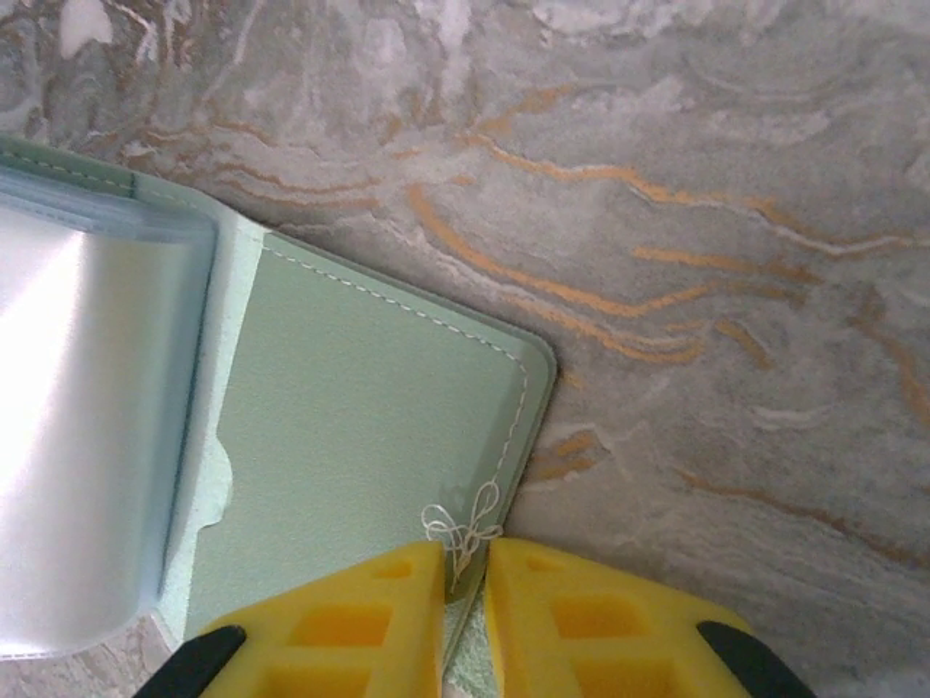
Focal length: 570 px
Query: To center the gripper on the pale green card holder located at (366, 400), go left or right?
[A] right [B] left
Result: B
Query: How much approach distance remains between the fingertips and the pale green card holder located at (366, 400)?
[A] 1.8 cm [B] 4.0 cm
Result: A
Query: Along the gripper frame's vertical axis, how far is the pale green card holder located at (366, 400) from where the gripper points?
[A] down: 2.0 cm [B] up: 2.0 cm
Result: B
